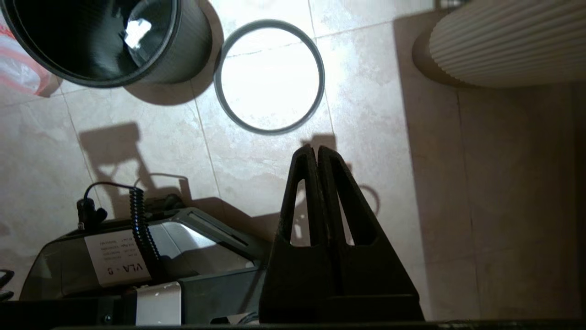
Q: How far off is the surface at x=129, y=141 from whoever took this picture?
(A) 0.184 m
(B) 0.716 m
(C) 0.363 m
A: (B) 0.716 m
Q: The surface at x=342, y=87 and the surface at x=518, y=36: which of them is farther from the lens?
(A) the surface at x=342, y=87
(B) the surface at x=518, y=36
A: (A) the surface at x=342, y=87
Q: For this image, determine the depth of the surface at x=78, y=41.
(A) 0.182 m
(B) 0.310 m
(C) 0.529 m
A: (C) 0.529 m
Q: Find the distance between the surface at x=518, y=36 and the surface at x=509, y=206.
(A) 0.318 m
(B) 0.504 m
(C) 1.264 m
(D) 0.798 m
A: (B) 0.504 m
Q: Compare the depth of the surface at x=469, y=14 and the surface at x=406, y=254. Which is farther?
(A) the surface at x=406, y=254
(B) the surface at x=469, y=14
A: (A) the surface at x=406, y=254
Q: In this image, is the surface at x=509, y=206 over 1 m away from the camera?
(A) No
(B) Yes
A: (A) No
